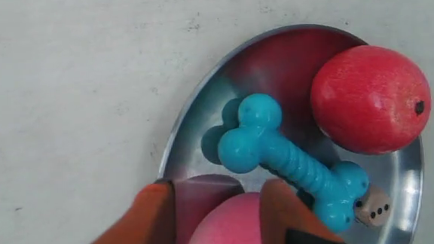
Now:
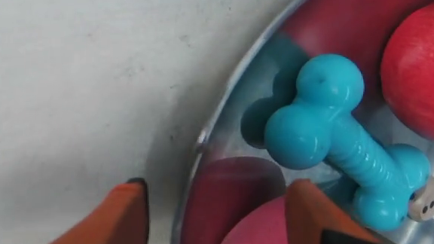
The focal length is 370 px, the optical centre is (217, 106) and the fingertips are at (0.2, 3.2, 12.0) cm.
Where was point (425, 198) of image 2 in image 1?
[370, 205]
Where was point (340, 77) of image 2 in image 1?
[261, 107]
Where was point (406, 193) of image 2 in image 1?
[347, 198]
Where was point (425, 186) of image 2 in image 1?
[367, 194]
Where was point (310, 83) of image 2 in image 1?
[241, 112]
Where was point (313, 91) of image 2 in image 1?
[243, 117]
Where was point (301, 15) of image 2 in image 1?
[233, 70]
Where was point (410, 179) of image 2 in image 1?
[349, 187]
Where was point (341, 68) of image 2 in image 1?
[262, 100]
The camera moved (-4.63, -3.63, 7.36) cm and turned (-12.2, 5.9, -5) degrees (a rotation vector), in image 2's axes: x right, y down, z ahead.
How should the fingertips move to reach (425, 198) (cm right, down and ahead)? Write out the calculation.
Match in image 1: (370, 205)
Lens distortion: small
Without the rotation = (370, 205) rotated by (12.2, -5.9, 5) degrees = (317, 132)
Disparity in x = 317 - 425 = -108 px
Pixels from centre = 317 - 217 = 100 px
Depth = (focal length * move right - pixels from centre * move ahead) / disparity = (370 * (-4.63) - 100 * 7.36) / (-108) = (-1713.1 - 736) / (-108) = -2449.1 / (-108) = 22.7 cm
Right of the camera ~ 12.6 cm
Down from the camera ~ 5.5 cm
Offset = (right, down, depth) - fingertips = (12.6, 5.5, 22.7) - (0.2, 3.2, 12.0) = (12.4, 2.3, 10.7) cm
Between the fingers? no
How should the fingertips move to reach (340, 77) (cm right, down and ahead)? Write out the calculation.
Match in image 1: (261, 107)
Lens distortion: small
Without the rotation = (261, 107) rotated by (12.2, -5.9, 5) degrees = (226, 30)
Disparity in x = 226 - 340 = -114 px
Pixels from centre = 226 - 217 = 9 px
Depth = (focal length * move right - pixels from centre * move ahead) / disparity = (370 * (-4.63) - 9 * 7.36) / (-114) = (-1713.1 - 66.24) / (-114) = -1779.34 / (-114) = 15.6 cm
Right of the camera = (x - centre x) * depth / focal length = (340 - 217) * 15.6 / 370 = 5.2 cm
Down from the camera = (y - centre y) * depth / focal length = (77 - 106) * 15.6 / 370 = -1.2 cm
Offset = (right, down, depth) - fingertips = (5.2, -1.2, 15.6) - (0.2, 3.2, 12.0) = (5.0, -4.4, 3.6) cm
Between the fingers? no
